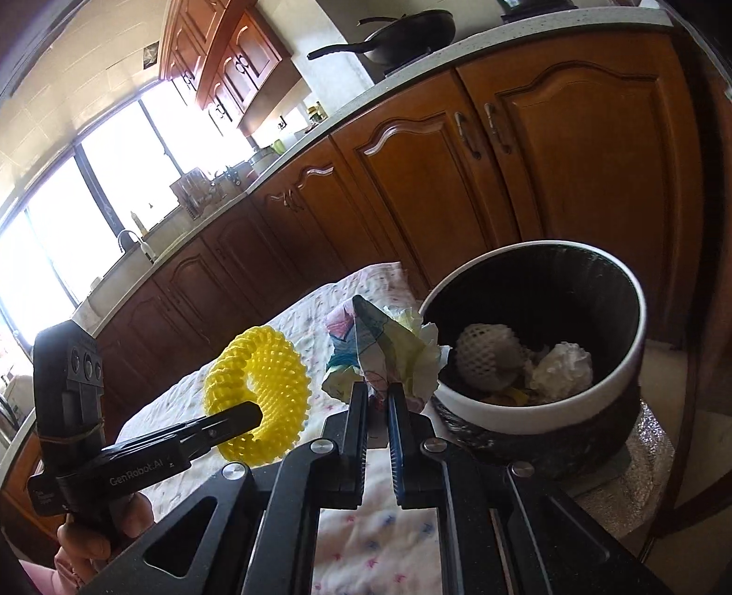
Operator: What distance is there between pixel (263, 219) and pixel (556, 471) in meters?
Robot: Around 1.69 m.
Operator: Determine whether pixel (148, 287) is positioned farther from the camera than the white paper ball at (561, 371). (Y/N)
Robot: Y
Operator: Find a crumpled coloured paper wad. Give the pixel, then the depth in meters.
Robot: (381, 349), 0.12 m
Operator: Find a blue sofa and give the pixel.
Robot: I can't find the blue sofa in this picture.
